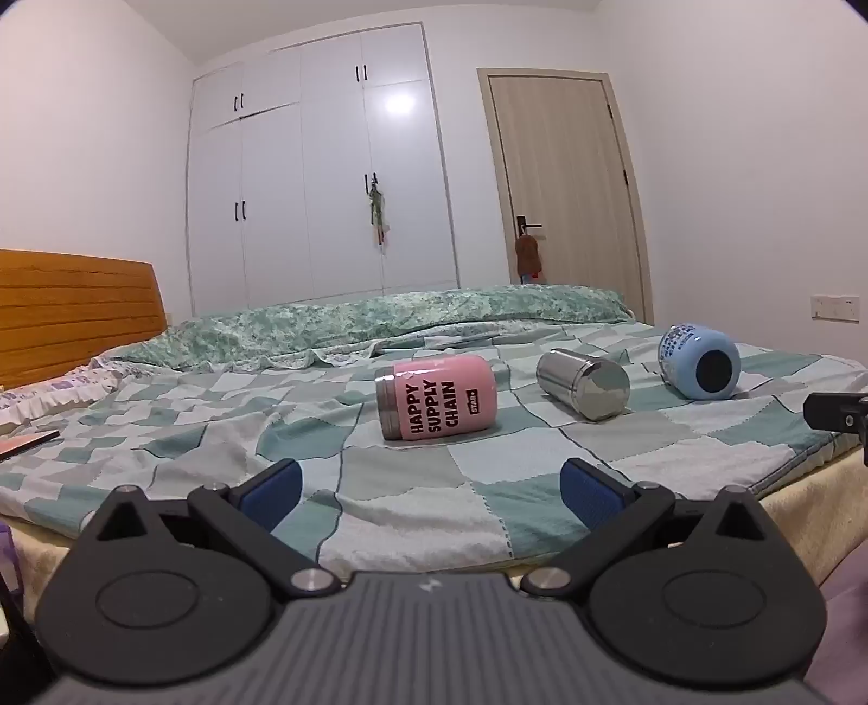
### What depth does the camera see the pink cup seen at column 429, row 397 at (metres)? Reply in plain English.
The distance between the lens and the pink cup seen at column 429, row 397 is 0.38m.

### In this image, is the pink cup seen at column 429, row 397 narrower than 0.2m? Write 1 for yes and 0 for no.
1

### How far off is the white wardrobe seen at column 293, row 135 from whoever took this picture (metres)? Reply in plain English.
Seen from the camera, the white wardrobe seen at column 293, row 135 lies at a depth of 2.18m.

